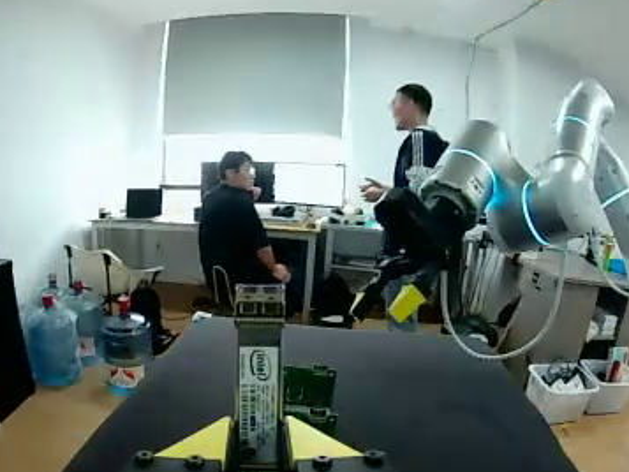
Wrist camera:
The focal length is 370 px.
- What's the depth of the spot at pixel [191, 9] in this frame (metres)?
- The depth is 2.735 m.
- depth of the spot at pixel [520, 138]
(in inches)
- 109.6 in from the camera.
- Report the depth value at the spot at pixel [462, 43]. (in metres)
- It's about 2.930 m away.
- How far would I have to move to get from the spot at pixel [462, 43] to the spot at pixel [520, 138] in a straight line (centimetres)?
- Around 101.1 cm, point to point.
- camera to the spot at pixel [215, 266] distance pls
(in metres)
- I'd say 2.104 m.
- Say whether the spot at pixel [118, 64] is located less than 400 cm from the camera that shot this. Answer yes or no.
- Yes
